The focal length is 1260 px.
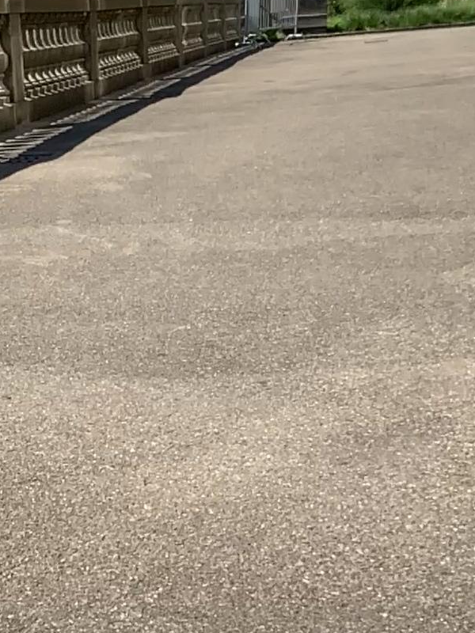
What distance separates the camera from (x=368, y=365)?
10.8ft

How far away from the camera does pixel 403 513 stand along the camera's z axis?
2.35m

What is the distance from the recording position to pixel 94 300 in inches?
162

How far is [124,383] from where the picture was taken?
10.5 feet

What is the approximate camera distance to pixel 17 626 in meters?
1.93

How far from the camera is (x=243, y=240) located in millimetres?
4980

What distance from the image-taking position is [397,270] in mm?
4357
